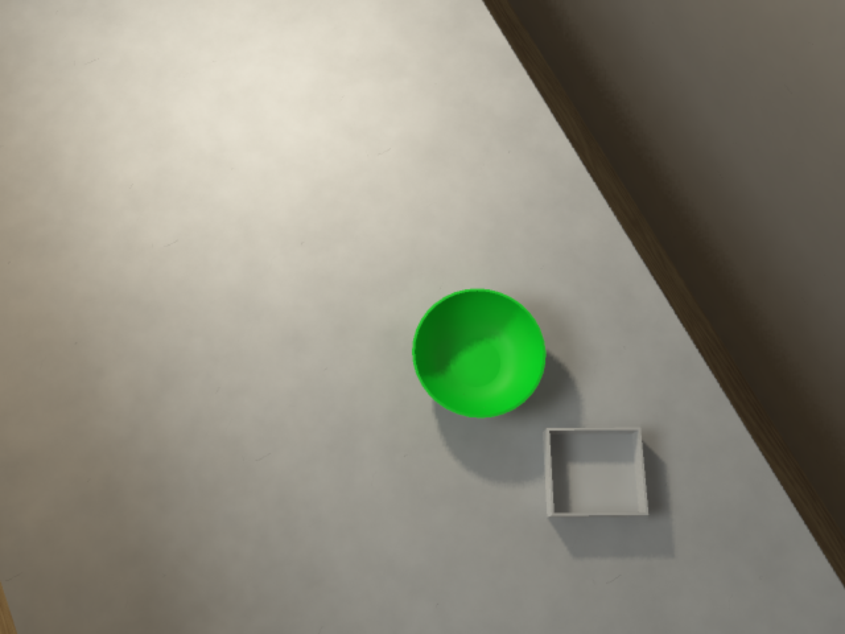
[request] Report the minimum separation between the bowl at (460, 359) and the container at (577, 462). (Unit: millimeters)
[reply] 40
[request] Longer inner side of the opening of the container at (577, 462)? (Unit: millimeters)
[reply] 97
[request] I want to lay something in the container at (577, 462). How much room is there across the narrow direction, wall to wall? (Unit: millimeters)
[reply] 87
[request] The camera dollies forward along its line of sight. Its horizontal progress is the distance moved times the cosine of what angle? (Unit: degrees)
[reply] 72
